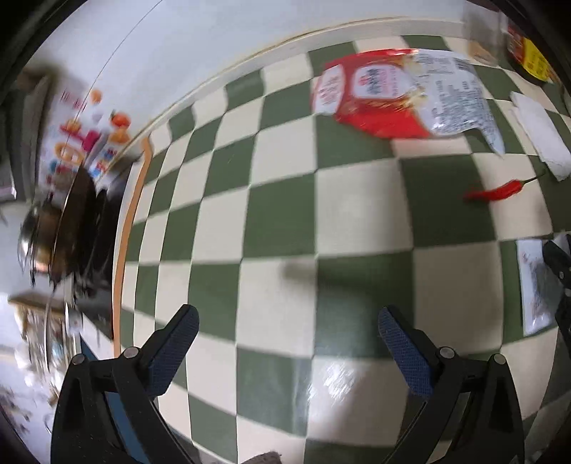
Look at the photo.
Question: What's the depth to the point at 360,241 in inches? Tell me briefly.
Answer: 7.4 inches, roughly.

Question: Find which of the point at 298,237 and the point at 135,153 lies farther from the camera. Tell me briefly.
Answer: Looks like the point at 135,153.

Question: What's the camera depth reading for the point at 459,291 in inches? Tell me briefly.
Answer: Roughly 5.4 inches from the viewpoint.

